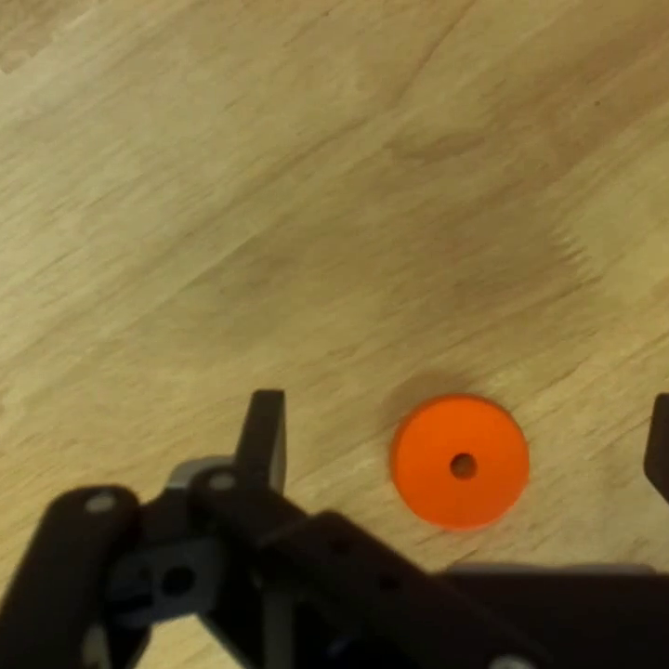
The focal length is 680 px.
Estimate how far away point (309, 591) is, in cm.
8.6
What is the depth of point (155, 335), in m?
0.194
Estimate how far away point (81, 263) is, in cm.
19.3
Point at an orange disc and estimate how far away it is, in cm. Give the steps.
Pixel: (461, 453)
Edges: (392, 462), (528, 462)
Apparent size = 528 - 392 = 136 px
True size: about 3.6 cm
Distance = focal length * true size / apparent size = 680 * 3.6 / 136 = 18.0 cm
